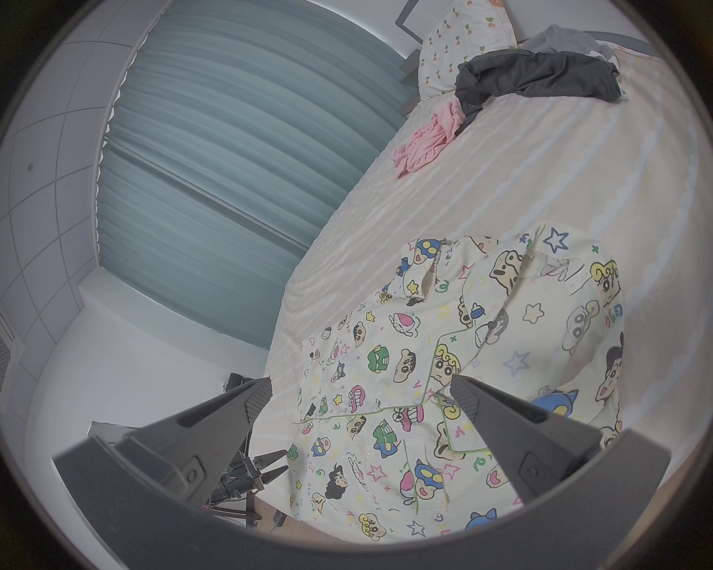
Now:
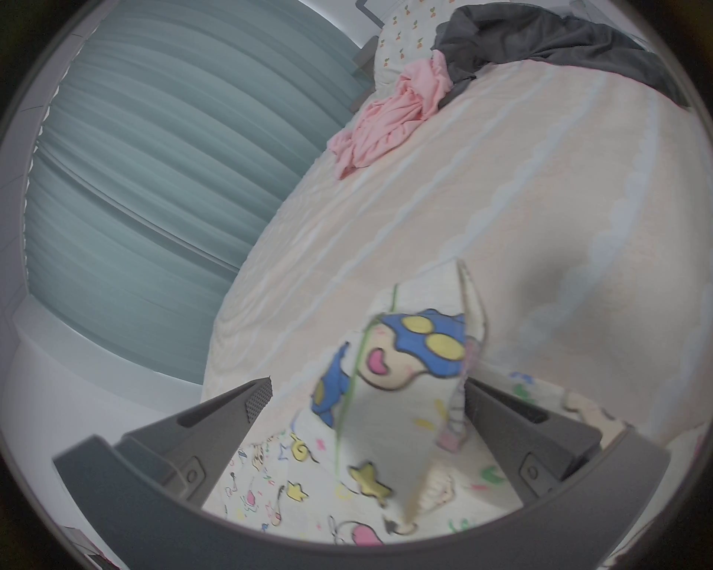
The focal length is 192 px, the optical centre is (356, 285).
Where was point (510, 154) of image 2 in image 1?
[474, 169]
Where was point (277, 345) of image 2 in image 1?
[362, 268]
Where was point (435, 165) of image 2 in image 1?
[446, 174]
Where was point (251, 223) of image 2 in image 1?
[320, 209]
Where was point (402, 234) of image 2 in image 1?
[428, 207]
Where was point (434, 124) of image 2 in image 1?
[451, 147]
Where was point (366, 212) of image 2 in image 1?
[413, 198]
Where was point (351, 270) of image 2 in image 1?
[406, 224]
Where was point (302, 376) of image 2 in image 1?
[381, 271]
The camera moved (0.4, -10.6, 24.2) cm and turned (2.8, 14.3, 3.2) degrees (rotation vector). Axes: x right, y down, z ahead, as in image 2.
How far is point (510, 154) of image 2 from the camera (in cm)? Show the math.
Same point in image 1: (474, 169)
Lens distortion: too large to triangulate
Depth by eye ≈ 11.4 cm
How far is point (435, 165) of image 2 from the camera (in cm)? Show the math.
Same point in image 1: (446, 174)
Lens distortion: too large to triangulate
Depth by eye ≈ 17.9 cm
